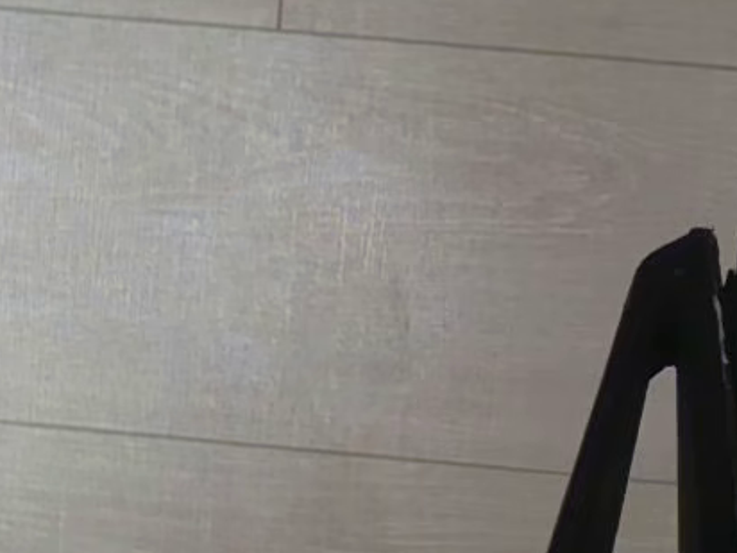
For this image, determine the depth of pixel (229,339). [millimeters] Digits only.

586

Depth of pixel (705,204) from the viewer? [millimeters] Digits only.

529

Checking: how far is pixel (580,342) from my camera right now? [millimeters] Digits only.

544

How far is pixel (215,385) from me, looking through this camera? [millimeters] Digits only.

588

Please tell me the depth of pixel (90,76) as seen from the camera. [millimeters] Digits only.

597

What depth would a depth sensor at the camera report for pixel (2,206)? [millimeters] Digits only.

610

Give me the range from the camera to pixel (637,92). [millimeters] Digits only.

535

